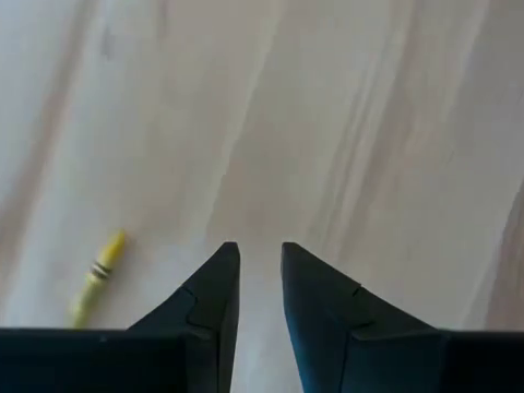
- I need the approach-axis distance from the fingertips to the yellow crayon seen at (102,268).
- 6.1 centimetres
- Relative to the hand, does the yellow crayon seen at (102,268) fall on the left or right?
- Left
